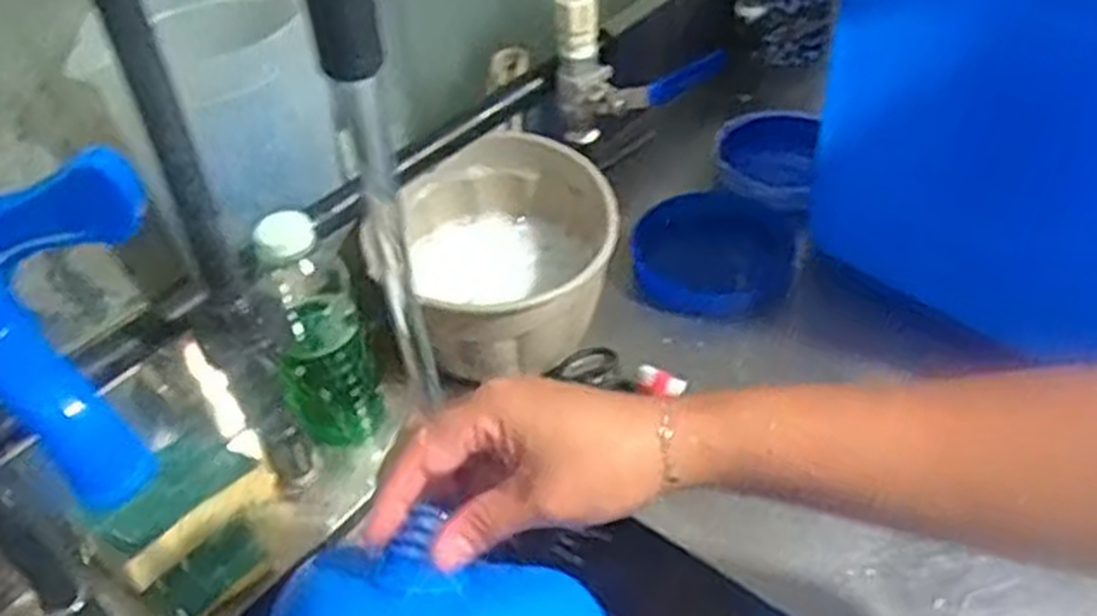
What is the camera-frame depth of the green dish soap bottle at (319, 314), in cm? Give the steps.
Opposite edges: (286, 209), (351, 447)
Actual size parallel to the image plane ~ 15.6 cm
Size in pixels = sqrt((351 - 286)**2 + (447 - 209)**2) = 247 px
Focal length ~ 980 px
Distance = focal length * actual size / size in pixels = 980 * 15.6 / 247 = 61.9 cm
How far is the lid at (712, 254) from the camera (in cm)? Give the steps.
Opposite edges: (631, 254), (795, 254)
Actual size parallel to the image plane ~ 12.6 cm
Size in pixels = 795 - 631 = 164 px
Distance = focal length * actual size / size in pixels = 980 * 12.6 / 164 = 75.3 cm
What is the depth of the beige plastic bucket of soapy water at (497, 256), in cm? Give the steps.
Opposite edges: (510, 131), (510, 374)
Actual size parallel to the image plane ~ 17.1 cm
Size in pixels = 374 - 131 = 243 px
Distance = focal length * actual size / size in pixels = 980 * 17.1 / 243 = 69.0 cm
